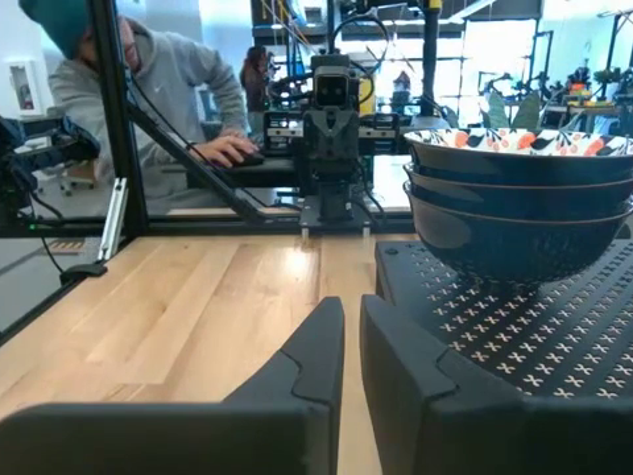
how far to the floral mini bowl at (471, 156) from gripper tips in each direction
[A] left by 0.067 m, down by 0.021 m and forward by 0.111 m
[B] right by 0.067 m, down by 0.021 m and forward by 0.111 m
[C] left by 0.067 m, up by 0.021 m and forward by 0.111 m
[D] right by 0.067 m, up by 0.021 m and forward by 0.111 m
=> D
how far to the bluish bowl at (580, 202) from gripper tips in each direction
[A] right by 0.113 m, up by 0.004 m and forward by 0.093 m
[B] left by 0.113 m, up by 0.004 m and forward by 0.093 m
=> A
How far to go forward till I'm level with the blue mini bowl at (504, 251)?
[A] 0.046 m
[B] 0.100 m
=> B
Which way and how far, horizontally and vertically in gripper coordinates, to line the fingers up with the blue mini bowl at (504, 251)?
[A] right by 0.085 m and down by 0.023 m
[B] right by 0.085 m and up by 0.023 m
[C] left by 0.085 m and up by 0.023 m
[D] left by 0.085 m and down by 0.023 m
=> A
